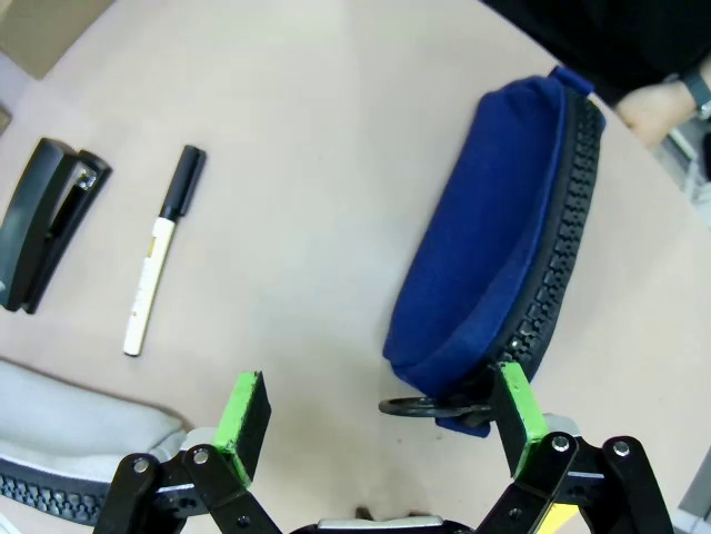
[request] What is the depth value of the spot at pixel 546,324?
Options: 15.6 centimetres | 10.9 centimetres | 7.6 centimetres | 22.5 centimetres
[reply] 15.6 centimetres
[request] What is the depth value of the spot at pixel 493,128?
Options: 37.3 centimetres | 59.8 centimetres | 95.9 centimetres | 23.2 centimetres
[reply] 23.2 centimetres
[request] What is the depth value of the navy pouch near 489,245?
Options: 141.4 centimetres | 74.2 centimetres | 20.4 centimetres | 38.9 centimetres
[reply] 20.4 centimetres
